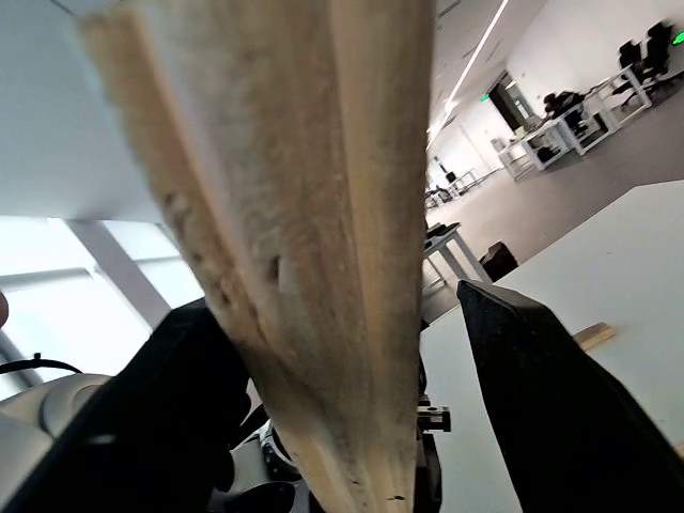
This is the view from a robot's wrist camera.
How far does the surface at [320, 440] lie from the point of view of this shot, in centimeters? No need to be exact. 9
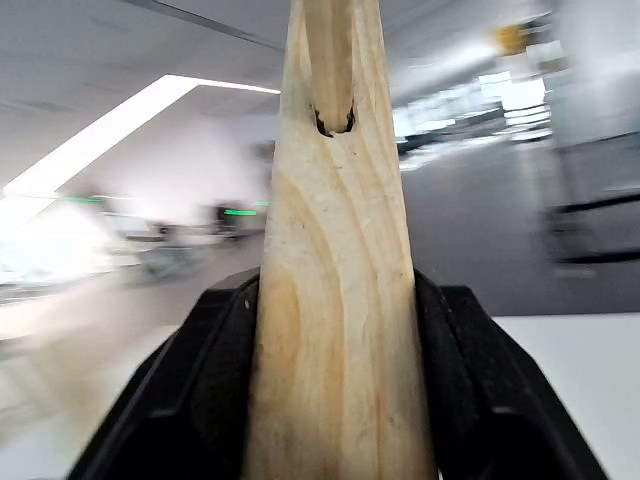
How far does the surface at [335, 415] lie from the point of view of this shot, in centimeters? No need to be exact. 7
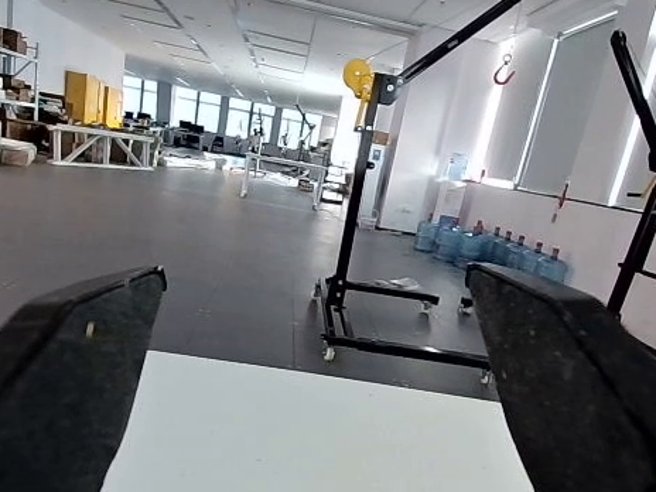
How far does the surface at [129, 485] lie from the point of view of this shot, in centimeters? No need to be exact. 25
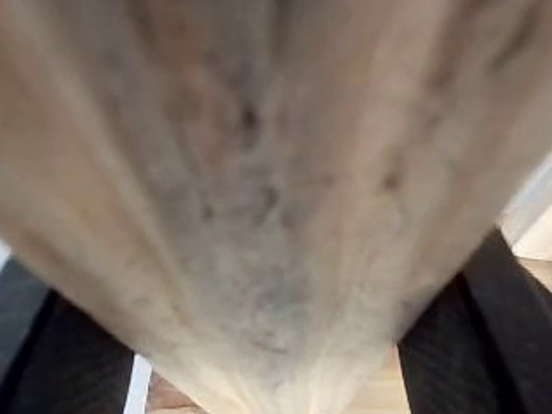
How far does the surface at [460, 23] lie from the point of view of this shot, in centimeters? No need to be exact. 4
